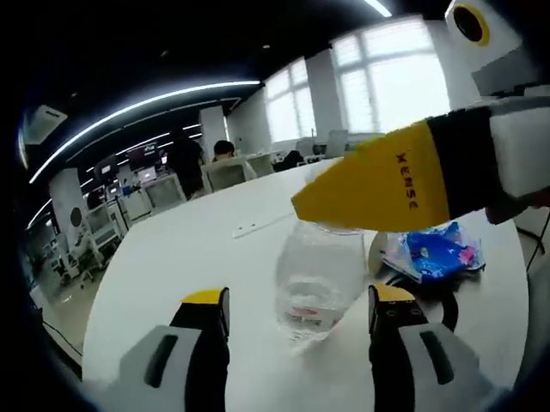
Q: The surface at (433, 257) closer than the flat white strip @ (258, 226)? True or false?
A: True.
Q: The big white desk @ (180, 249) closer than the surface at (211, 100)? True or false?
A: True.
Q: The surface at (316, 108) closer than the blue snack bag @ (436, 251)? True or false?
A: False.
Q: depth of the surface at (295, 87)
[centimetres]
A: Somewhere near 318.8 centimetres.
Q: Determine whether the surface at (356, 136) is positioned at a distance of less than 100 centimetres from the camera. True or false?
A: False.
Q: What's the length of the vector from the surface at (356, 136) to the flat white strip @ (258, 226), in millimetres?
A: 2662 millimetres or so.
